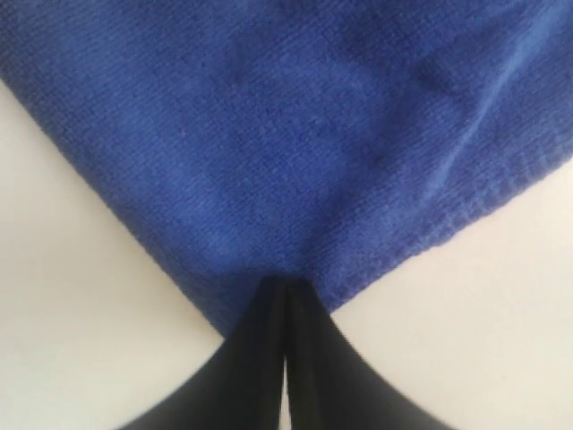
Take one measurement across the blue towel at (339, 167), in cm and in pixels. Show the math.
Physical span ≈ 12.0 cm
Opposite edges: (75, 167), (558, 167)
Span in the image = 558 - 75 = 483 px
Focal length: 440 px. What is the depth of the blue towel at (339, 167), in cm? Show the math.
Distance = focal length * physical span / span in the image = 440 * 12.0 / 483 = 10.9 cm
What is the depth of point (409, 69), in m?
0.107
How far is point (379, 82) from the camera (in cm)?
10.8
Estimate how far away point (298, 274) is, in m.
0.113
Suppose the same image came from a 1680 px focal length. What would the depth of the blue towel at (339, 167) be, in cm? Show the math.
Distance = focal length * physical span / span in the image = 1680 * 12.0 / 483 = 41.7 cm
